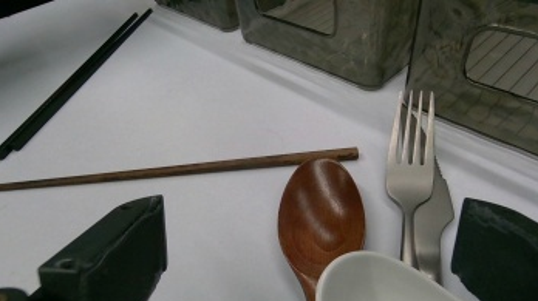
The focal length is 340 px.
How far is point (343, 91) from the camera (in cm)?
23.8
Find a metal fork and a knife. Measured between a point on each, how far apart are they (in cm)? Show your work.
Metal fork: pixel (410, 172), depth ~ 17.5 cm
Knife: pixel (435, 213), depth ~ 16.0 cm
Gap across the image ~ 2.2 cm
Depth gap = 17.5 - 16.0 = 1.5 cm
Straight-line distance = sqrt(gap across the image**2 + depth gap**2) = sqrt(2.2**2 + 1.5**2) = 2.7 cm
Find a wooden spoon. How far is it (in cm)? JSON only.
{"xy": [322, 221], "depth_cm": 15.5}
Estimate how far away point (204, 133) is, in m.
0.23
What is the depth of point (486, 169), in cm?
17.8
